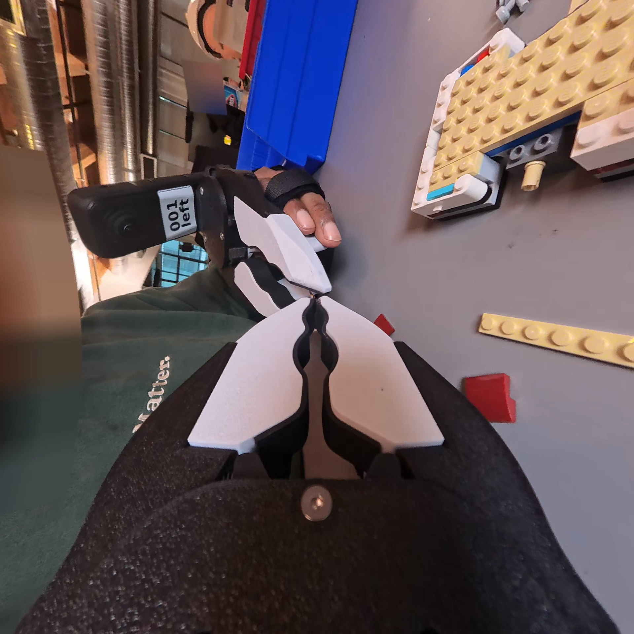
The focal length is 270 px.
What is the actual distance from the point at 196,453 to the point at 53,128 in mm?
4274

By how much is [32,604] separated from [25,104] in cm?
408.2

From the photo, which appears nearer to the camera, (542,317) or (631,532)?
(631,532)

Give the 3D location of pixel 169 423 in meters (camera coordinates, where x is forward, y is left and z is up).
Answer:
(0.068, 0.038, -0.027)

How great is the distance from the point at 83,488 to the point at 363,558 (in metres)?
0.262

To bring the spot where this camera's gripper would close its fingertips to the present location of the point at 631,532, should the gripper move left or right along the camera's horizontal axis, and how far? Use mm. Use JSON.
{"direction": "right", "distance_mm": 80}

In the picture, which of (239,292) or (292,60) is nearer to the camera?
(239,292)

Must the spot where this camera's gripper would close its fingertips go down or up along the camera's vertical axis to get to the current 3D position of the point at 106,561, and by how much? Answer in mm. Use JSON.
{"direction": "down", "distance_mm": 49}

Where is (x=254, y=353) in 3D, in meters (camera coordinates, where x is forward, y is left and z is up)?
(0.091, 0.021, -0.013)

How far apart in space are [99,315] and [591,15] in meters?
0.454

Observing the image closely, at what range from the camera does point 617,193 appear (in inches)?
3.15

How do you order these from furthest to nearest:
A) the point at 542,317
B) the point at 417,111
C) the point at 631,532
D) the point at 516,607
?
the point at 417,111 > the point at 542,317 > the point at 631,532 > the point at 516,607

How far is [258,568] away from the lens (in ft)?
0.137

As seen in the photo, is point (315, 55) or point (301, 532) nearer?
point (301, 532)

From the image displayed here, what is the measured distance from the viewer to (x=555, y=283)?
9.1cm

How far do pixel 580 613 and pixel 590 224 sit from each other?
9.9cm

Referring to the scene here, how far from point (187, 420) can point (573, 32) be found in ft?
0.526

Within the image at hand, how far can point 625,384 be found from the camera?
7.2 cm

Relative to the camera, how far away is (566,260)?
3.51 inches

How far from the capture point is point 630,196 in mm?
78

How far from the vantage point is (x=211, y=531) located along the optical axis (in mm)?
46

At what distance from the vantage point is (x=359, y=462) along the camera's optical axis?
0.072 m

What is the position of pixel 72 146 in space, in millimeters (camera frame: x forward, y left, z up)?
(3839, 3534, 2457)

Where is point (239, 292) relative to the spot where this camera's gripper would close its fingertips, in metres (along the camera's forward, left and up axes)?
(0.075, 0.064, 0.012)

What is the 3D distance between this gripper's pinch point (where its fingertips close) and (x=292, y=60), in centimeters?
32.8

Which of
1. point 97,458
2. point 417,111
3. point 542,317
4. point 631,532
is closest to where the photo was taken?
point 631,532

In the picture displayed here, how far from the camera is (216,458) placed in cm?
6.1
